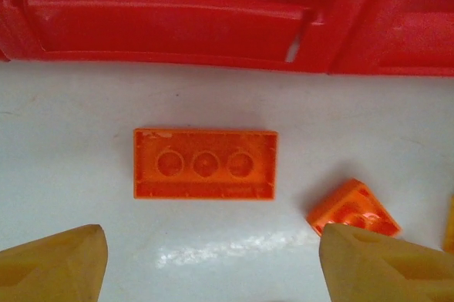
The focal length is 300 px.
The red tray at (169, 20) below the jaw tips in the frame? no
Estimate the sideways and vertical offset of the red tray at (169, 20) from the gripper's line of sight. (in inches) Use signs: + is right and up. [-0.6, +2.4]
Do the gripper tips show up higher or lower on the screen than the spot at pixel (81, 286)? higher
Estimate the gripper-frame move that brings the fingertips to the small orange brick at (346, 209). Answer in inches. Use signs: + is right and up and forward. [+2.6, -1.0, +1.8]
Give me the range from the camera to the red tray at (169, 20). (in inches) 4.0
